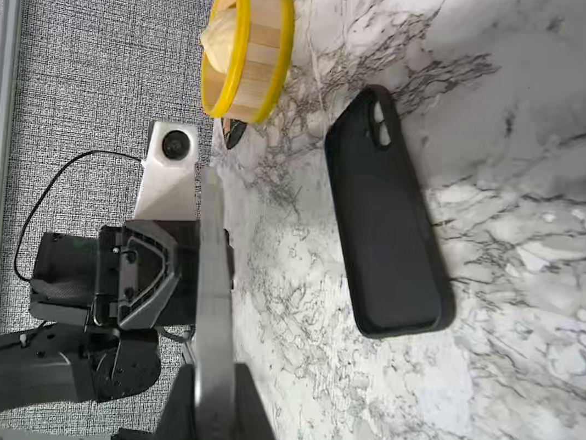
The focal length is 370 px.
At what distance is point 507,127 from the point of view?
7.66 inches

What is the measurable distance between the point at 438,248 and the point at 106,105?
0.65 meters

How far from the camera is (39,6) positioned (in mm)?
565

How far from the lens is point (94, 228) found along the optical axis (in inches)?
26.37

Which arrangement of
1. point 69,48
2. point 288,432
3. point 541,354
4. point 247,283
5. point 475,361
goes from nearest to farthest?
point 541,354
point 475,361
point 288,432
point 247,283
point 69,48

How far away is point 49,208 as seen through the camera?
0.63m

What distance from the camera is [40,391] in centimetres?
31.4

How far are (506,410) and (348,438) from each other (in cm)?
12.8

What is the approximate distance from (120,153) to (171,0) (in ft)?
1.02

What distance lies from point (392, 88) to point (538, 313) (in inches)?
5.81

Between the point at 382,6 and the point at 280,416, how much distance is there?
1.144 feet

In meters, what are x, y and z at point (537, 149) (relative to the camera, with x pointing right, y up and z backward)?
(0.103, 0.031, -0.184)

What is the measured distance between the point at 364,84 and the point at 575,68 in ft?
0.45

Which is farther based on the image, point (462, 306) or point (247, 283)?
point (247, 283)

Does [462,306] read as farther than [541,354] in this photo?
Yes

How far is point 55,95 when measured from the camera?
60.2 cm

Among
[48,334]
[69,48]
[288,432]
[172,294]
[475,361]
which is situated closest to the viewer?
[475,361]

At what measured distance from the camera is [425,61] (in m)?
0.24

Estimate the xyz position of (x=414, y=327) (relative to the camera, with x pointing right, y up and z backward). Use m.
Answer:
(0.066, -0.056, -0.238)

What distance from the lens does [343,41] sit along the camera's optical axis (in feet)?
1.03

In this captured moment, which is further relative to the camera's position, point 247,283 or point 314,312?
point 247,283

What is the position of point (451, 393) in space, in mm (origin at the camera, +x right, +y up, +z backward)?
(77, -80, -219)

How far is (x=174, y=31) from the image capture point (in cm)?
68.7
